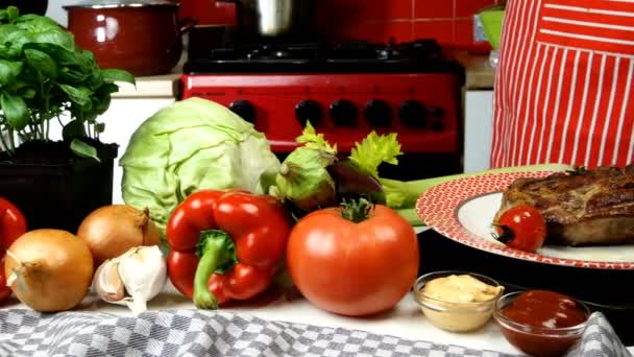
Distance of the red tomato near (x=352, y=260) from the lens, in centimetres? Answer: The depth is 96.9 cm.
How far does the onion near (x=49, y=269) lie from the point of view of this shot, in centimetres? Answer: I'd estimate 98.1 cm.
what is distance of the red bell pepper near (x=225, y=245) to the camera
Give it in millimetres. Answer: Roughly 1017 mm from the viewpoint.
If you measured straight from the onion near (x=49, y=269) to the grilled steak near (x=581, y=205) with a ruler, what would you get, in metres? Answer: I'd say 0.458 m.
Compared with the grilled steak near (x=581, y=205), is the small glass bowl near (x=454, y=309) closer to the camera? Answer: yes
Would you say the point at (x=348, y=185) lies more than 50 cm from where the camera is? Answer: yes
